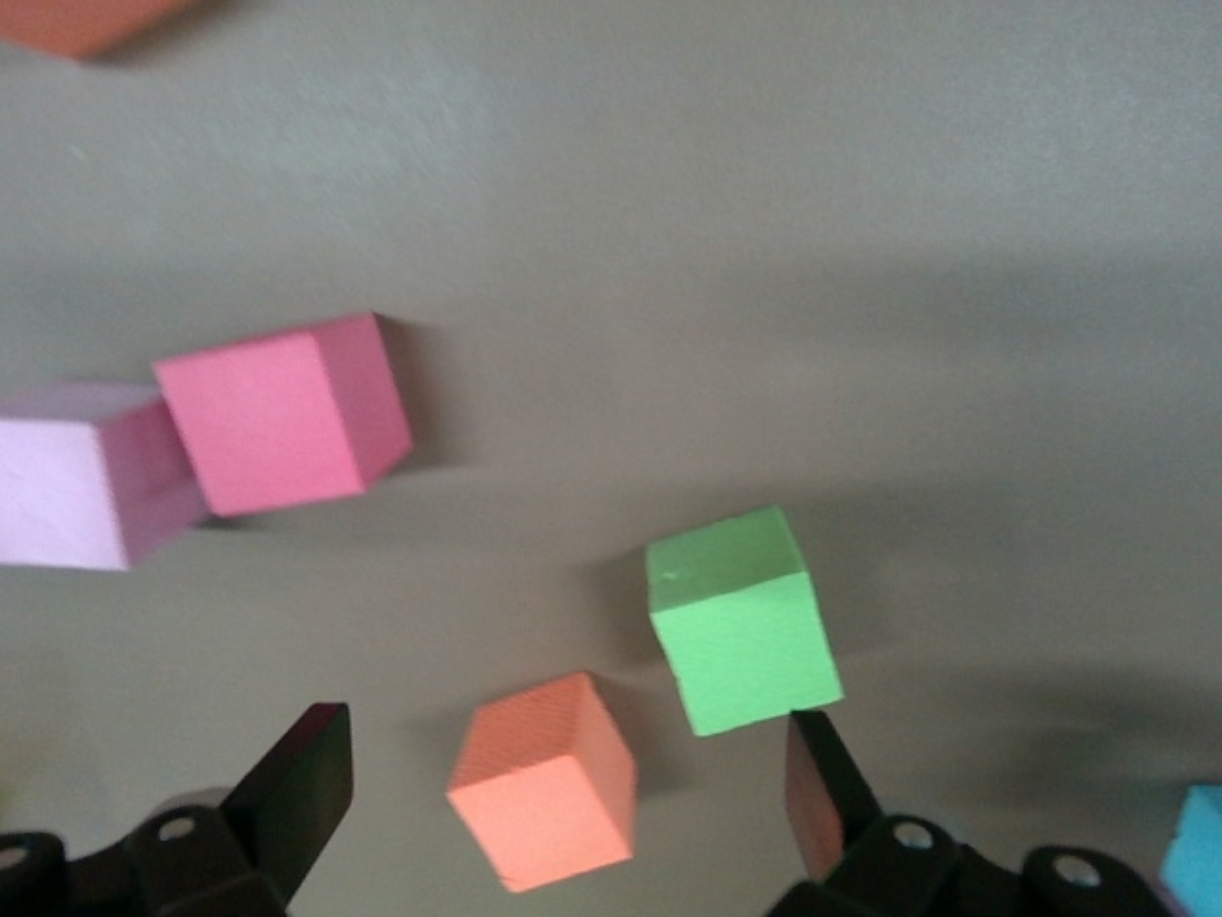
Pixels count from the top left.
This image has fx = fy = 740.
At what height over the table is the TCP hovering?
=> 171 mm
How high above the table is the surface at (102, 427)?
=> 54 mm
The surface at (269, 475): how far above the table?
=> 59 mm
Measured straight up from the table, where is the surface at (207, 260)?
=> 0 mm
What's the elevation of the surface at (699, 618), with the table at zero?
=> 59 mm
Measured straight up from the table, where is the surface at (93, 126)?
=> 0 mm
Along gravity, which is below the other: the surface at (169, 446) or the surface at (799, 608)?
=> The surface at (169, 446)
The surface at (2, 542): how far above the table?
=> 59 mm
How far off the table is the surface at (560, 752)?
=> 55 mm
